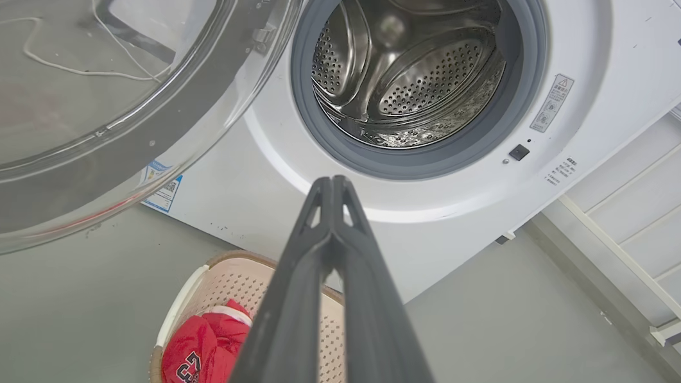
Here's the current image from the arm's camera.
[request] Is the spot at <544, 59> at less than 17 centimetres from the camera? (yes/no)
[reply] No.
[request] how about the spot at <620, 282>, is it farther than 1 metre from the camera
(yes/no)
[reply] Yes.
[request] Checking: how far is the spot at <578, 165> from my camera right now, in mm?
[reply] 471 millimetres.
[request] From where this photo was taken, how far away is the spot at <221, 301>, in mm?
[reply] 555 millimetres.
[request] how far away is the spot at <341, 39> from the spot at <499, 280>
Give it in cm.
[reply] 100.2 centimetres.
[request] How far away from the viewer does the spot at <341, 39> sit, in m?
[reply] 0.744 metres.
